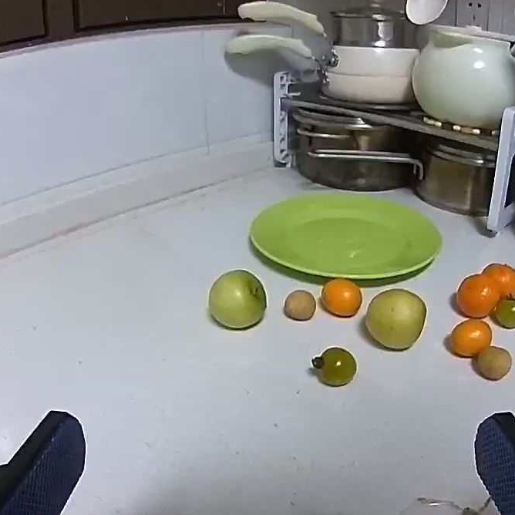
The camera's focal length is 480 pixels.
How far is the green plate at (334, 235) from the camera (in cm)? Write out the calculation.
Real size ~ 22.2 cm
Edges: (250, 236), (440, 236)
Size in the image = 440 - 250 = 190 px
Distance from the camera = focal length * real size / size in the image = 480 * 22.2 / 190 = 56.1 cm
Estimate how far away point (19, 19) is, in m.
0.496
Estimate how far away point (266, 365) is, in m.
0.370
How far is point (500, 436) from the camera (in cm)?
9.1
